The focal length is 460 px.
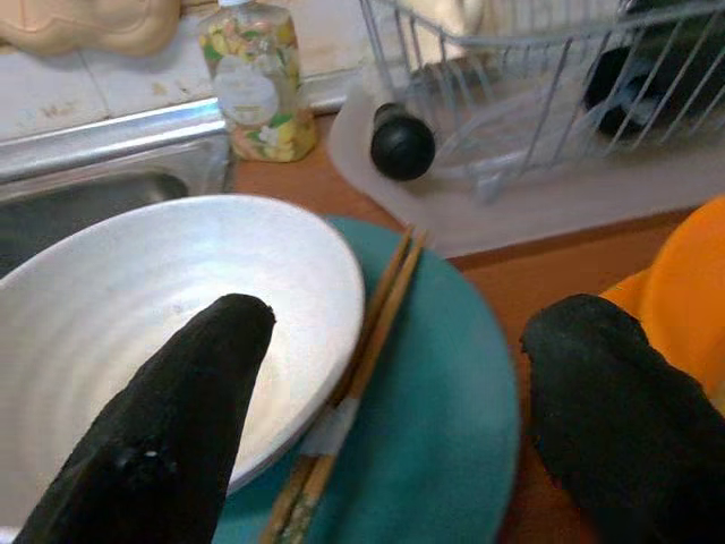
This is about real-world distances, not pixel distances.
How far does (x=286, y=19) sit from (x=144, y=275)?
25.4 cm

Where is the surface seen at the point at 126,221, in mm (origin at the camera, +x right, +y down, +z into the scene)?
(-114, -22, 222)

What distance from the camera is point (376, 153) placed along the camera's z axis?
31.0cm

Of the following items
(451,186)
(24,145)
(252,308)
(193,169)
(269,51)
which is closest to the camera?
(252,308)

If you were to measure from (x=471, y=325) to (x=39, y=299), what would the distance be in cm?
19.2

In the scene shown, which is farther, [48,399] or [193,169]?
[193,169]

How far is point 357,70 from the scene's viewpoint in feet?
1.612

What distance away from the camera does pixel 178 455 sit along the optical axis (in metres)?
0.061

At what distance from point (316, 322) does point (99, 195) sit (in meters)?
0.380

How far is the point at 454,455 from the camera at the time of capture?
0.523 ft

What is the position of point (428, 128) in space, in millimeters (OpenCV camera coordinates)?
(47, -93, 304)

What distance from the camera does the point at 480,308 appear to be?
204 millimetres

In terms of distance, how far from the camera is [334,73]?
0.493 meters

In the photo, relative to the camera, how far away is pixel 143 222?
0.224 metres

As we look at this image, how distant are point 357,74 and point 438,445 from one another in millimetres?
425

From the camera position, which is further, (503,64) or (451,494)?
(503,64)

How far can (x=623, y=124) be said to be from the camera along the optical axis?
29.5 centimetres

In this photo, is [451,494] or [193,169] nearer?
[451,494]

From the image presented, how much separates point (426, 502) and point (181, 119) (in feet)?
1.543

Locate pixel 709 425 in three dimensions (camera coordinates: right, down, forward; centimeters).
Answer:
(4.8, 2.2, 6.1)

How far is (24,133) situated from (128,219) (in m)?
0.403

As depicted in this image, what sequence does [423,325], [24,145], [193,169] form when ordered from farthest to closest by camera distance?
[24,145] → [193,169] → [423,325]

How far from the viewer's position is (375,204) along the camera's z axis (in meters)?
0.335
